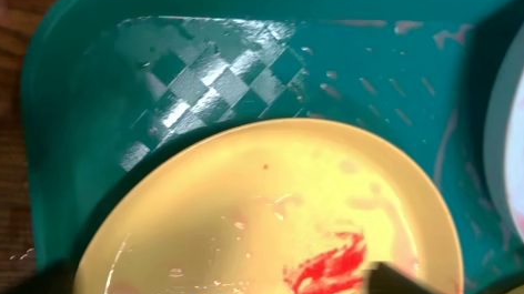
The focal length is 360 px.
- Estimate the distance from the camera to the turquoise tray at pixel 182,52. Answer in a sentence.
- The turquoise tray at pixel 182,52 sits about 15.3 cm away.
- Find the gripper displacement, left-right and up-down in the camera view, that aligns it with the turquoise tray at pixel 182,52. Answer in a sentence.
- Translate 1.6 cm left and 4.2 cm up.
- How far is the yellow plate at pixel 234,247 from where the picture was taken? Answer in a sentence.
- I'd say 16.7 cm.
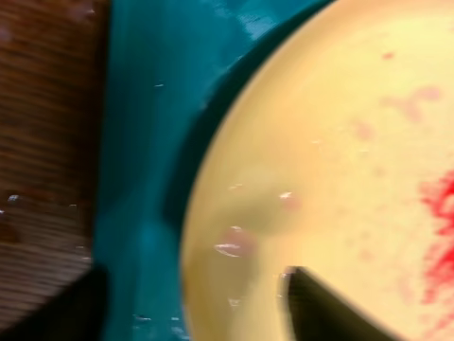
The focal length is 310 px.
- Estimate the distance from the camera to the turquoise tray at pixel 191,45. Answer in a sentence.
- The turquoise tray at pixel 191,45 sits about 10.1 cm away.
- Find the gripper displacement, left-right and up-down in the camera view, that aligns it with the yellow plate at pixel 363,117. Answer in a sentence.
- Translate 6.0 cm right and 4.1 cm up.
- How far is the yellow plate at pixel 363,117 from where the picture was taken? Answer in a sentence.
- I'd say 10.9 cm.
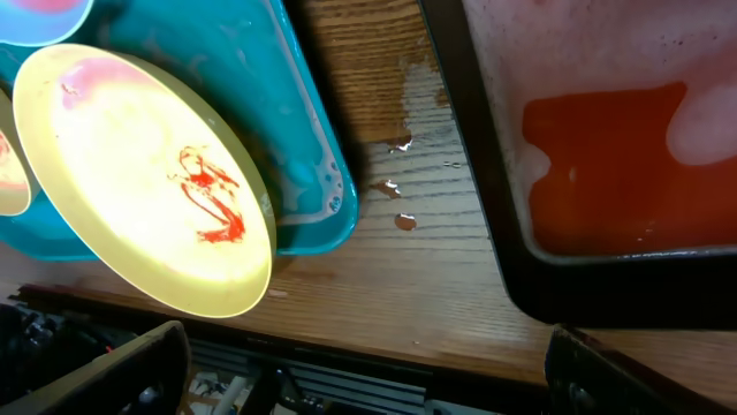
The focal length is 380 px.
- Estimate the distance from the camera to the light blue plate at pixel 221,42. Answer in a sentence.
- The light blue plate at pixel 221,42 sits about 17.7 cm away.
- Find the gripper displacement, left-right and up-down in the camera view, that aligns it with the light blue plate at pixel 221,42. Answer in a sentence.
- Translate 6.9 cm left and 6.9 cm up.
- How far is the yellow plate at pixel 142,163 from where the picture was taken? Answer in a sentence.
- I'd say 23.4 cm.
